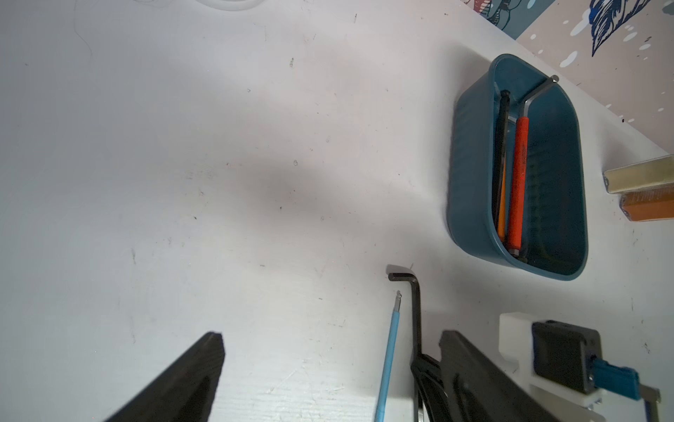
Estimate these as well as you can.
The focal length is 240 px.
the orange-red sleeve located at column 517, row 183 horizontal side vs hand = Right
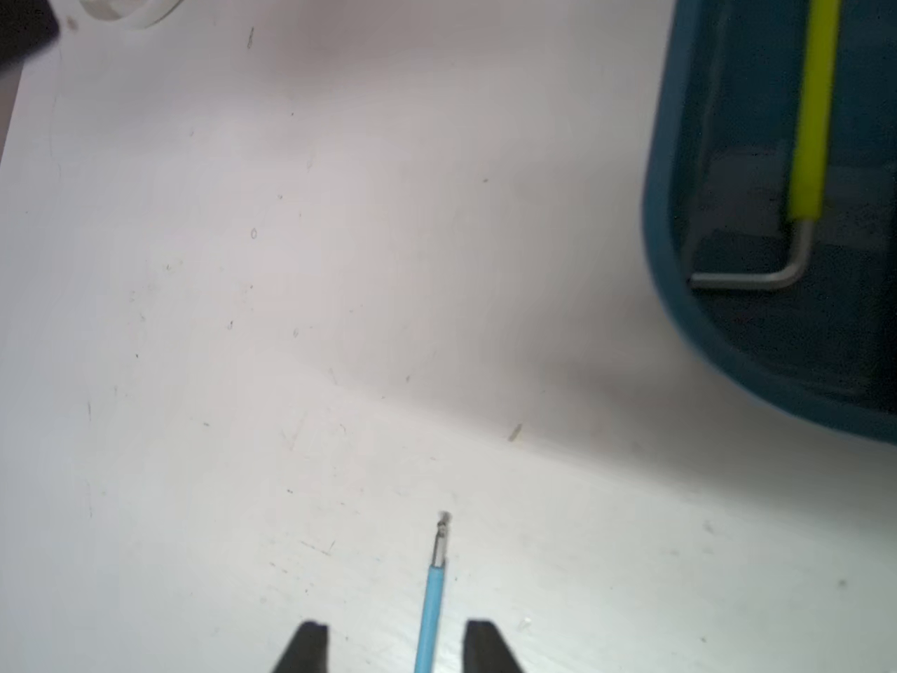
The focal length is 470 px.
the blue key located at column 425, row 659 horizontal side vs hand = Right
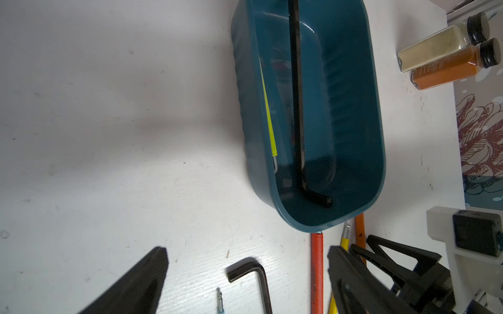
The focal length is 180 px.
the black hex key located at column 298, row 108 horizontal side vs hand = Right
